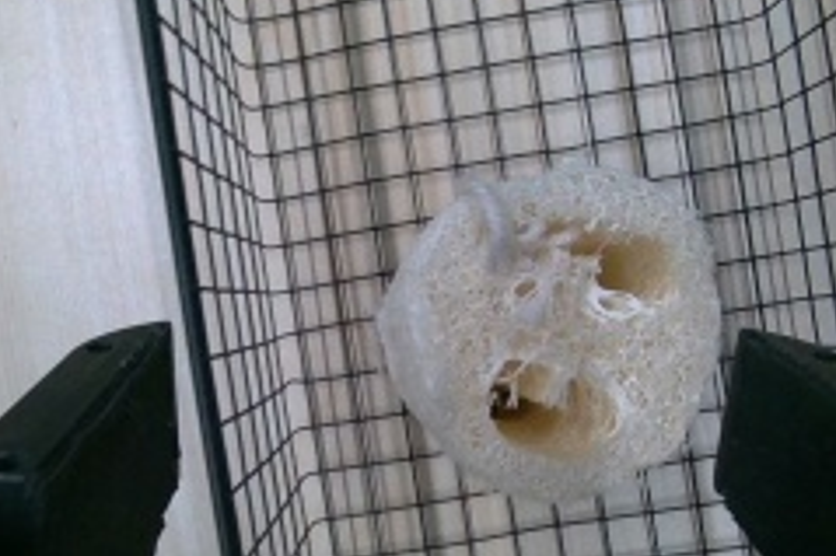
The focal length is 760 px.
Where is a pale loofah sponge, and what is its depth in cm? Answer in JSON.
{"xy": [547, 323], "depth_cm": 13.4}
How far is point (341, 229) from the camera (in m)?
0.219
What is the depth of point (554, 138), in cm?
21.4
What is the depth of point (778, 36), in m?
0.209
